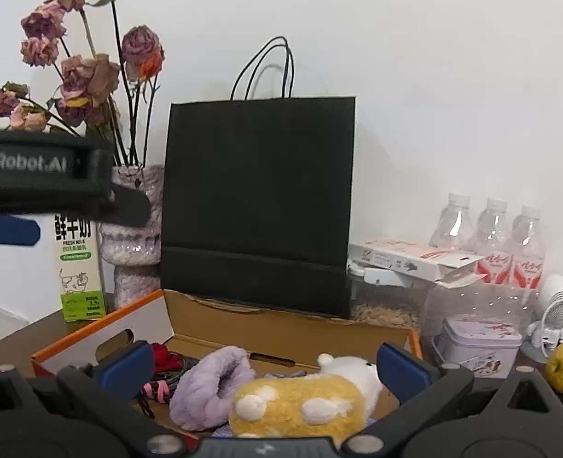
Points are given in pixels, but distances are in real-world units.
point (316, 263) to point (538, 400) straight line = 34.9 centimeters.
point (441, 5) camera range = 42.2 centimeters.
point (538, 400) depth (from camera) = 6.1 centimeters.
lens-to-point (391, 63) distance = 46.1 centimeters.
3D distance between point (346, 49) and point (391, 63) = 7.1 centimeters.
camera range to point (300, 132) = 39.5 centimeters.
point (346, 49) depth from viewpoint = 47.4 centimeters.
